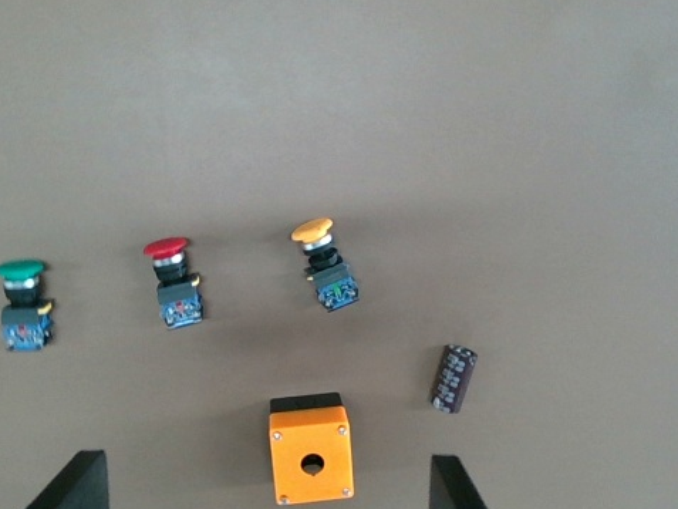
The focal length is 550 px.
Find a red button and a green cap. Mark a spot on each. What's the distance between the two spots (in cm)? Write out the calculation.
Red button: at (167, 248), depth ≈ 48.2 cm
Green cap: at (24, 269), depth ≈ 48.2 cm
Gap in the image plane ≈ 12.7 cm
Depth gap = 48.2 − 48.2 = 0.0 cm
Distance = √(gap in the image plane² + depth gap²) = √(12.7² + 0.0²) = 12.7 cm
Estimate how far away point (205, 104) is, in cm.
48.2
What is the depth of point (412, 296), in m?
0.537
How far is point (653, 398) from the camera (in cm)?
58.3
